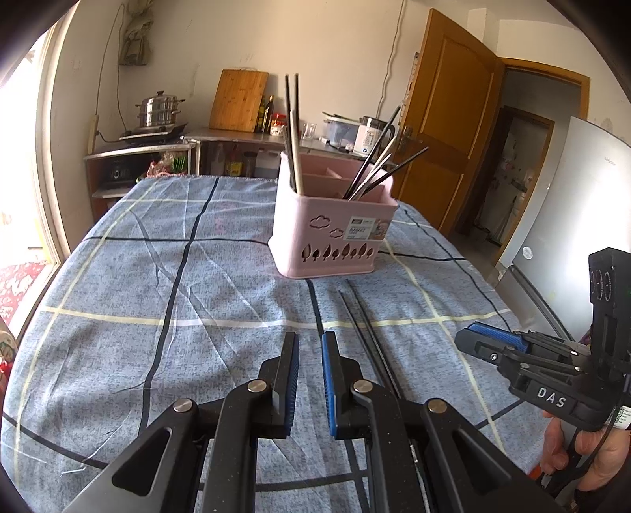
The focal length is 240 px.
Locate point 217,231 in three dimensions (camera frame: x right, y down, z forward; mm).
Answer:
(-149, -71, 355)

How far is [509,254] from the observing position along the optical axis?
84.32 inches

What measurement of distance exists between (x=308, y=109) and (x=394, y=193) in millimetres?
828

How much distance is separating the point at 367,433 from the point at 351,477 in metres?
0.129

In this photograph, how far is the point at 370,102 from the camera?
1.373 meters

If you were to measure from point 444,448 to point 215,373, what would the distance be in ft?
0.610

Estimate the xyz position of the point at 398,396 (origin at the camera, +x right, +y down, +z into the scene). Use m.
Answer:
(0.083, 0.115, 0.202)

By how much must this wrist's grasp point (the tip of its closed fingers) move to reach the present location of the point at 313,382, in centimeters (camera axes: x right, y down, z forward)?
(0.1, 6.0, 7.0)

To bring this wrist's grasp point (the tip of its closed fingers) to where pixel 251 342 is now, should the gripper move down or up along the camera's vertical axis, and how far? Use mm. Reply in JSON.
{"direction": "down", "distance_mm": 28}

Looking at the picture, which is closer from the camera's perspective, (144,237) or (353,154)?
(144,237)

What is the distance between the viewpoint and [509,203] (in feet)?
9.057

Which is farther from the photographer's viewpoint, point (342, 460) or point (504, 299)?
point (504, 299)

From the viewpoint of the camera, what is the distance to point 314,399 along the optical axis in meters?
0.188

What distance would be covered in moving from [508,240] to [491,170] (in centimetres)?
103.7

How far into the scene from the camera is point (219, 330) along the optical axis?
220 millimetres

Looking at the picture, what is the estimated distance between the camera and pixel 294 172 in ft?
0.773

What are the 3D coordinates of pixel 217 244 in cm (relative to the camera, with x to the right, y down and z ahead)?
(-13.6, -4.6, 32.7)

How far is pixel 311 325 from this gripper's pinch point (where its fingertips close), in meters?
0.125

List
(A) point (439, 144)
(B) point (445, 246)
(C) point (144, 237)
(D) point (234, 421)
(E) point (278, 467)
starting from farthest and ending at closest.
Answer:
(A) point (439, 144)
(B) point (445, 246)
(C) point (144, 237)
(E) point (278, 467)
(D) point (234, 421)

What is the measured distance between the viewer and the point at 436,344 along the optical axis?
0.261 m

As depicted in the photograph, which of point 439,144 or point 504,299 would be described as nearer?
point 504,299

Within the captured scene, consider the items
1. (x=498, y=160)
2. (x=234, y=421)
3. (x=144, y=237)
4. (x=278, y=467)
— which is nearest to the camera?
(x=234, y=421)

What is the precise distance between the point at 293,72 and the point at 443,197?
4.591 ft

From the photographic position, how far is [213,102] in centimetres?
119.0

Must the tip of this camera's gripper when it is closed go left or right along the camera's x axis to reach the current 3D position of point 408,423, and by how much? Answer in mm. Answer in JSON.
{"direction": "right", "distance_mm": 32}

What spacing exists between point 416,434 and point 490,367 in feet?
0.917

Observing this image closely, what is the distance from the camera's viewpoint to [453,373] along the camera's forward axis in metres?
0.230
